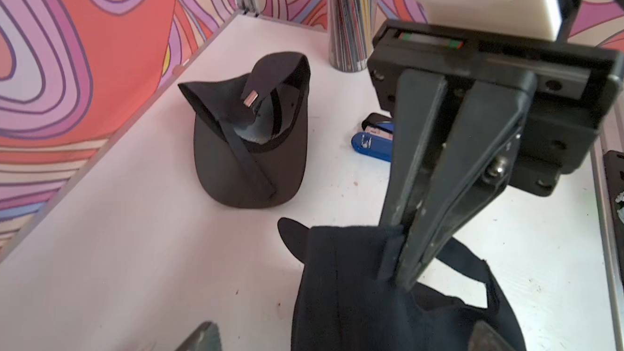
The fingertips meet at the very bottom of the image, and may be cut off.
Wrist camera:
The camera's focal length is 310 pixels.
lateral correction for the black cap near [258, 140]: left
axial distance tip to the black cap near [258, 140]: 40 cm
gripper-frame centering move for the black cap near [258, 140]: left 13 cm, down 11 cm
